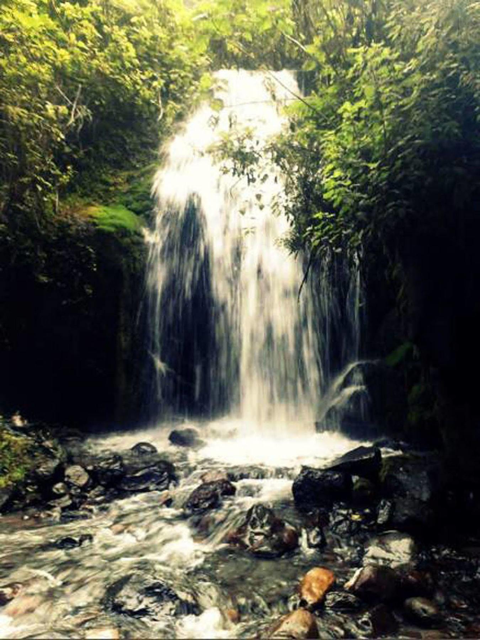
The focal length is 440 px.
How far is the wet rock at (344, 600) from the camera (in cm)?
426.2
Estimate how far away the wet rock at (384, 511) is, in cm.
586.3
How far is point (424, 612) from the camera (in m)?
4.09
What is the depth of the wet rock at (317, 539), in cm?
564.5
